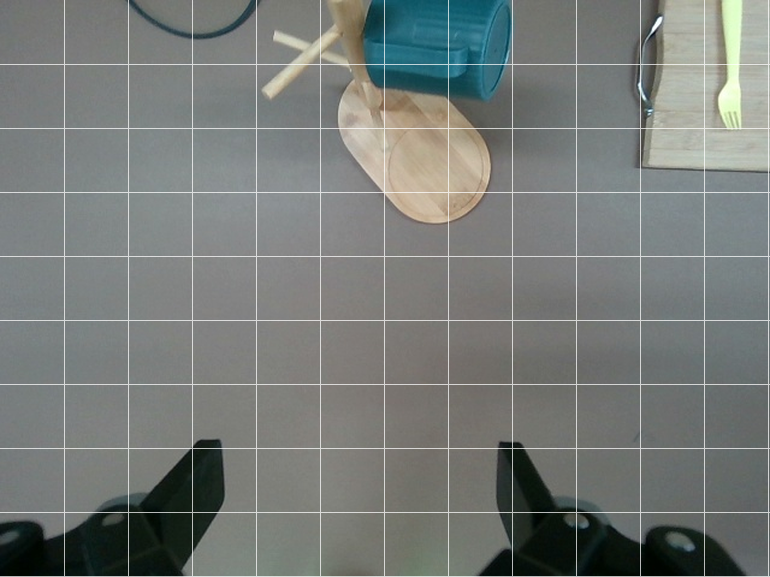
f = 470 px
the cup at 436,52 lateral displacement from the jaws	44 mm to the right
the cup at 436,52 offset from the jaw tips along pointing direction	190 mm
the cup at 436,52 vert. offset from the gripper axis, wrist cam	221 mm up
